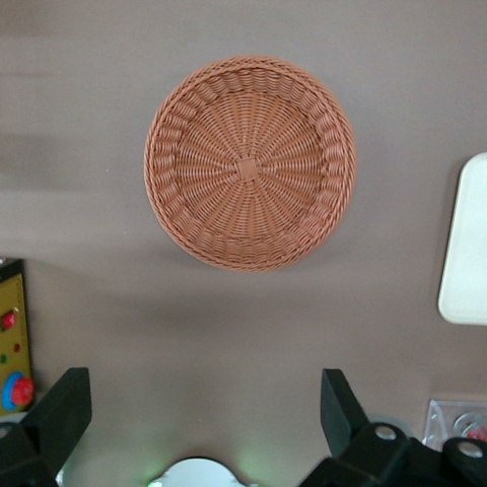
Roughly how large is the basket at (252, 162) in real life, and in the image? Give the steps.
True size ≈ 29.0 cm
Opposite edges: (250, 56), (250, 270)
Size in the image = 270 - 56 = 214 px
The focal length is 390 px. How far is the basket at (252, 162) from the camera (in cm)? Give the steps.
Distance from the camera = focal length · true size / size in the image = 390 · 29.0 / 214 = 52.9 cm
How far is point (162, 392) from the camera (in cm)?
69.2
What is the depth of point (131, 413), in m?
0.704
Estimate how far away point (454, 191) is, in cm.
59.5
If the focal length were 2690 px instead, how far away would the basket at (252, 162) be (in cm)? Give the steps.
Distance from the camera = focal length · true size / size in the image = 2690 · 29.0 / 214 = 364.5 cm
